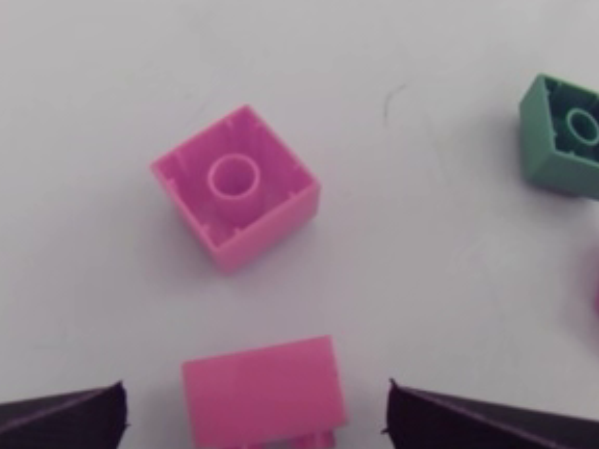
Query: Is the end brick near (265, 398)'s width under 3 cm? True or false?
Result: True.
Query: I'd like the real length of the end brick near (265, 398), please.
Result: Approx. 3.0 cm.
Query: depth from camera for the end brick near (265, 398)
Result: Approx. 9.1 cm.
